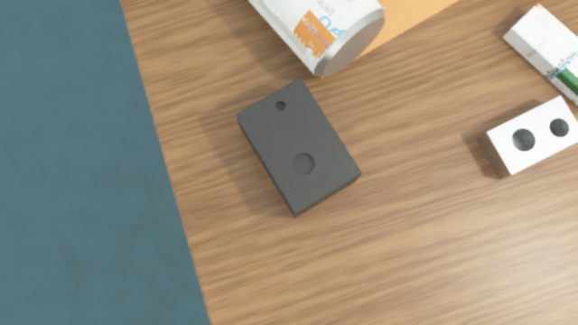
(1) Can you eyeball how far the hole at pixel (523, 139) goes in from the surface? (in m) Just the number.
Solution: 0.017
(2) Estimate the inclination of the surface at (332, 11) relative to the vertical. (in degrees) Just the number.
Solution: 80
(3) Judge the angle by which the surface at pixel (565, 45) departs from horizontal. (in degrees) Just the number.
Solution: 0
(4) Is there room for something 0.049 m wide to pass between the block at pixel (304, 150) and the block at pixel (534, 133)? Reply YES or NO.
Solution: YES
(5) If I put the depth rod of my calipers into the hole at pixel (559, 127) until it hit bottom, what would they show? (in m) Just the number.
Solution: 0.018
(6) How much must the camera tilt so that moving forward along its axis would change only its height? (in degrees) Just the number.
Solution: 11
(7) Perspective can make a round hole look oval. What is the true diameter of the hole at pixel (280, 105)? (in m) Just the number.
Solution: 0.007
